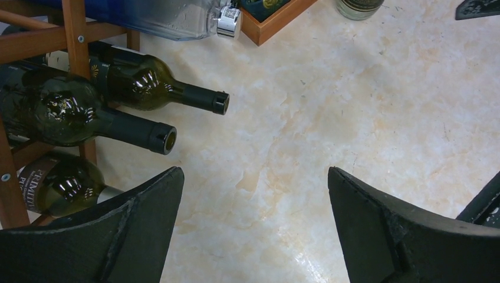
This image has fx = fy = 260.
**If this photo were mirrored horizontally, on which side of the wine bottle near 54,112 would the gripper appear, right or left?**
left

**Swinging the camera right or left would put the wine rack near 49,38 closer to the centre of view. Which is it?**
left

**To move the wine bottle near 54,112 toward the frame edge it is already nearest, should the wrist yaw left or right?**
right

